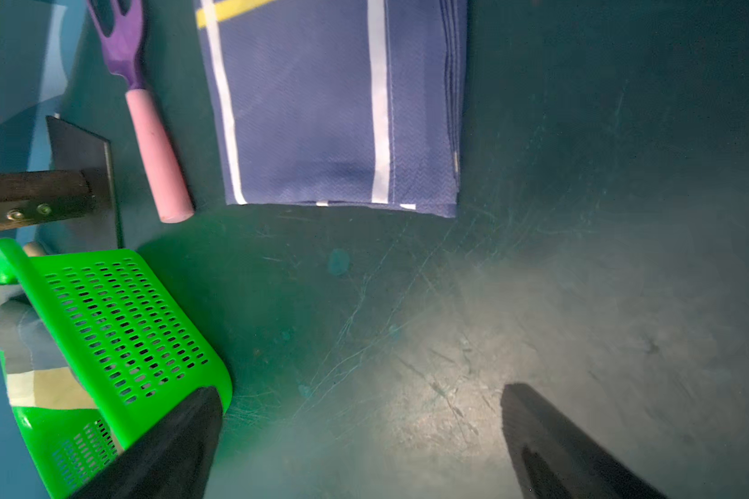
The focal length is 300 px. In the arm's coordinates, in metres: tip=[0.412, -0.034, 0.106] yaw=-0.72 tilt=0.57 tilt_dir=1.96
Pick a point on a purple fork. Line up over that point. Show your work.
Purple fork: at (120, 44)
Where the gripper would land: (434, 306)
Error right in the image ~ -0.263 m
Error up in the image ~ 0.160 m
Image right, in the arm's axes = (cos(yaw), sin(yaw)) = (cos(-0.72), sin(-0.72)) = (0.752, -0.659)
Image up, in the arm's axes = (-sin(yaw), cos(yaw)) = (0.659, 0.752)
Move = error right * image right + error up * image up = -0.263 * (0.752, -0.659) + 0.160 * (0.659, 0.752) = (-0.092, 0.294) m
Target = tip + move = (0.412, -0.034) + (-0.092, 0.294) = (0.320, 0.260) m
Distance to move = sqrt((-0.092)**2 + 0.294**2) = 0.308 m
Already lined up (within 0.02 m)? 0.308 >= 0.02, so no
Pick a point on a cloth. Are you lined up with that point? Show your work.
Cloth: at (334, 59)
Where the gripper would land: (434, 306)
Error right in the image ~ -0.058 m
Error up in the image ~ 0.122 m
Image right, in the arm's axes = (cos(yaw), sin(yaw)) = (cos(-0.72), sin(-0.72)) = (0.752, -0.659)
Image up, in the arm's axes = (-sin(yaw), cos(yaw)) = (0.659, 0.752)
Move = error right * image right + error up * image up = -0.058 * (0.752, -0.659) + 0.122 * (0.659, 0.752) = (0.037, 0.130) m
Target = tip + move = (0.412, -0.034) + (0.037, 0.130) = (0.449, 0.096) m
Distance to move = sqrt(0.037**2 + 0.130**2) = 0.135 m
Lined up (within 0.02 m)? 0.135 >= 0.02, so no
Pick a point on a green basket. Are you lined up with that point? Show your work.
Green basket: at (141, 357)
Where the gripper would land: (434, 306)
Error right in the image ~ -0.214 m
Error up in the image ~ -0.070 m
Image right, in the arm's axes = (cos(yaw), sin(yaw)) = (cos(-0.72), sin(-0.72)) = (0.752, -0.659)
Image up, in the arm's axes = (-sin(yaw), cos(yaw)) = (0.659, 0.752)
Move = error right * image right + error up * image up = -0.214 * (0.752, -0.659) + (-0.070) * (0.659, 0.752) = (-0.207, 0.088) m
Target = tip + move = (0.412, -0.034) + (-0.207, 0.088) = (0.205, 0.054) m
Distance to move = sqrt((-0.207)**2 + 0.088**2) = 0.225 m
Lined up (within 0.02 m)? 0.225 >= 0.02, so no
